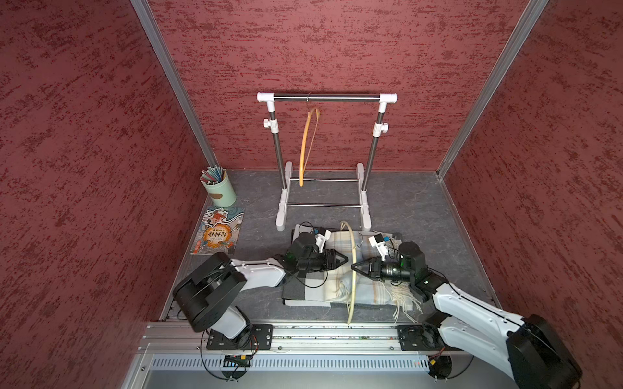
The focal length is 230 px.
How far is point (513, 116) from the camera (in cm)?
81.7
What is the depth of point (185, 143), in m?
0.981
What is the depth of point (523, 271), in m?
0.776
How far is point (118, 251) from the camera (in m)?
0.660
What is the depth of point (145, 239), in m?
0.759
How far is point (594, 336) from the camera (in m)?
0.577
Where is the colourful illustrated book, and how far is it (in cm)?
(218, 234), 98.4 cm
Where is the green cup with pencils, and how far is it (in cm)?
(215, 178), 103.9 cm
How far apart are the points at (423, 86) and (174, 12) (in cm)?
89.5
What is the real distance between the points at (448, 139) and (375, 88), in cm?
46.9
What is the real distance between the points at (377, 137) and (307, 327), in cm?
69.8
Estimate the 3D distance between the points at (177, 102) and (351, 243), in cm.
87.0
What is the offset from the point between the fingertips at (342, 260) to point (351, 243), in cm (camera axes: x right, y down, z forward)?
2.9, -6.3, -1.4
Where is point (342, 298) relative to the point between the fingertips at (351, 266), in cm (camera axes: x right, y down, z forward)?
-3.1, 10.8, 0.7
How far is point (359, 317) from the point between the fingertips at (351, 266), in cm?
18.2
